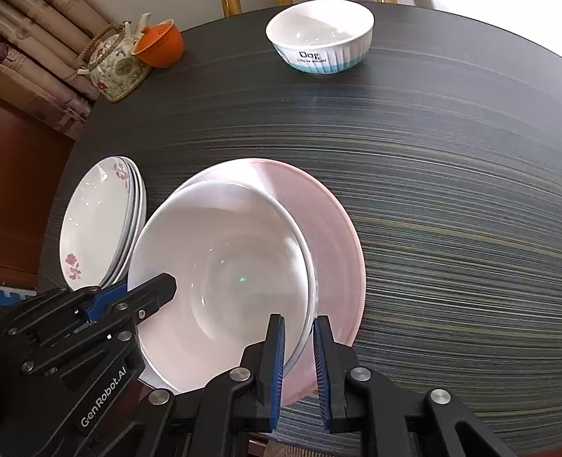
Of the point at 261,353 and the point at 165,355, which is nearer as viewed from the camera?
the point at 261,353

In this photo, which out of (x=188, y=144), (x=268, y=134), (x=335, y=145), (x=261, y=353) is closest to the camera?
(x=261, y=353)

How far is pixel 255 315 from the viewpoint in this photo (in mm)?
163

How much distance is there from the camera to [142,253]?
0.149m

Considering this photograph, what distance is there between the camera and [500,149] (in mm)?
188

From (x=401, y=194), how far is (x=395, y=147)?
0.159ft

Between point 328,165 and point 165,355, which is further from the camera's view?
point 328,165

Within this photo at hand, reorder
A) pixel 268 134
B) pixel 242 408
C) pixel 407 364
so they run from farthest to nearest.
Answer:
pixel 268 134 → pixel 407 364 → pixel 242 408

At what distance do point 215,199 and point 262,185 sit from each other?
28mm

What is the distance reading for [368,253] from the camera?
8.05 inches

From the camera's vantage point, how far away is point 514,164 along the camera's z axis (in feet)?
0.590

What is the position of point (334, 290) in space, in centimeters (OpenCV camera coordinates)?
(2.6, 3.0, 12.4)

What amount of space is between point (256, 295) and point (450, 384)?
0.566ft

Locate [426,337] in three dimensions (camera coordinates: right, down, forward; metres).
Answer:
(0.114, 0.084, 0.172)

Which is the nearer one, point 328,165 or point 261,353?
point 261,353

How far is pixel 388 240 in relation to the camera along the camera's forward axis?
202 millimetres

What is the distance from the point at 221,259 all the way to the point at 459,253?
18.5 centimetres

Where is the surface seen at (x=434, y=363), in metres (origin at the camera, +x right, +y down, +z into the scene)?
(0.121, 0.105, 0.164)

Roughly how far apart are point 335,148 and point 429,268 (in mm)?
135

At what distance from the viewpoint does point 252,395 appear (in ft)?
0.227

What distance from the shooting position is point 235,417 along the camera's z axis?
0.060 metres

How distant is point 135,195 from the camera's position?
0.251m
